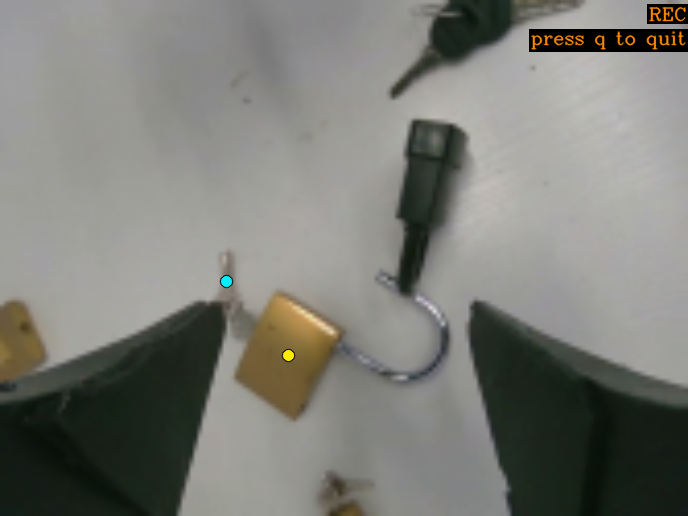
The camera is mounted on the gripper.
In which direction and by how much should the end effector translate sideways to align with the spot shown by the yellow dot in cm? left by 3.5 centimeters
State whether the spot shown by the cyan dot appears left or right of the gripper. left
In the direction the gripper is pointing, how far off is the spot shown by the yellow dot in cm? 4.0 centimeters
